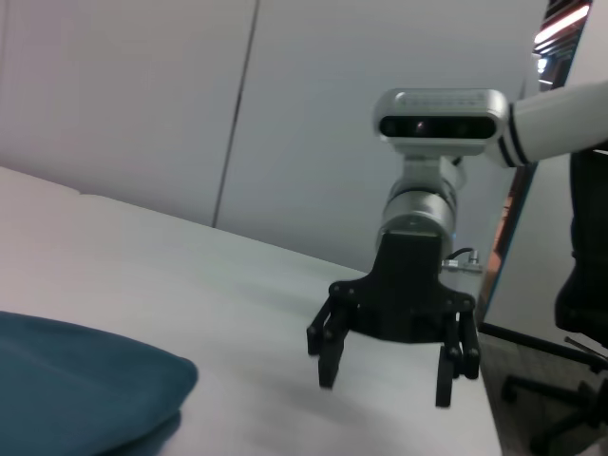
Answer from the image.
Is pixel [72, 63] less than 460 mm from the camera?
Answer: No
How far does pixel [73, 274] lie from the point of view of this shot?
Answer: 589 mm
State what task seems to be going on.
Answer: The robot seems to be set up to handle or fold the cloth on the table.
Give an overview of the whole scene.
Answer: A white table stands against pale wall panels, with a dark blue-teal cloth lying at the lower left. On the right, a white and silver robot arm holds a black two-jawed gripper pointing down, with a camera mounted above it. Behind the arm, part of a black chair with a wheeled base can be seen on a dark floor.
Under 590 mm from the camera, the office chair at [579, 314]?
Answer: No
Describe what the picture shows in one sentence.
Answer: A robot arm with a black gripper and a mounted camera hangs over a white table that has a folded dark teal-blue cloth on it.
